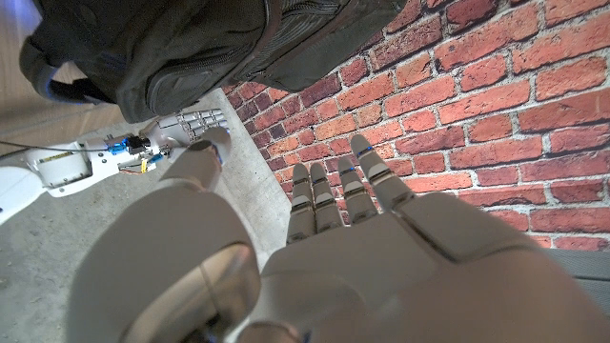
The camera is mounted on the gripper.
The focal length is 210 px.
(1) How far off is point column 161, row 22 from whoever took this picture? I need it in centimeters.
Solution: 13.8 centimeters
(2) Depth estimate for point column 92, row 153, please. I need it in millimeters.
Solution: 403 millimeters
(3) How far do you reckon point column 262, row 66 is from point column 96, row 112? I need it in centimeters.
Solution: 55.2 centimeters
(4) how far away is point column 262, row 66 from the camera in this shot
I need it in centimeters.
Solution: 39.0 centimeters
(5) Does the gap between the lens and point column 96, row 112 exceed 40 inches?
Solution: nope
